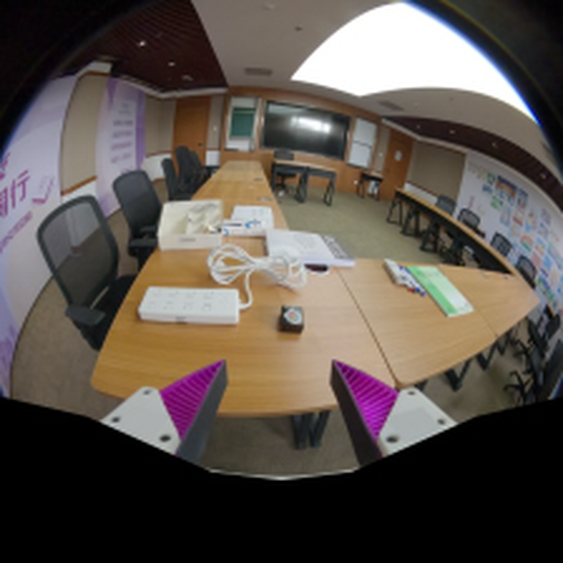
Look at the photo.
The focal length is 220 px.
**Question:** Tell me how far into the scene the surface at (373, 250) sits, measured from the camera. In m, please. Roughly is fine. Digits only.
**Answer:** 2.7

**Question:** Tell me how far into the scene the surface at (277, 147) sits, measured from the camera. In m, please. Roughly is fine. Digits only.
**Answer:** 4.9

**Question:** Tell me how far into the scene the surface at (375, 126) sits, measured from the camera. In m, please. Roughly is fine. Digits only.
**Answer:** 4.7

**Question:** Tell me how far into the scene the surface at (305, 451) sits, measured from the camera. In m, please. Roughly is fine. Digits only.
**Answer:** 0.8

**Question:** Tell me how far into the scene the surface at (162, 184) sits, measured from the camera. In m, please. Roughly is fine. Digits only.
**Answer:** 4.4

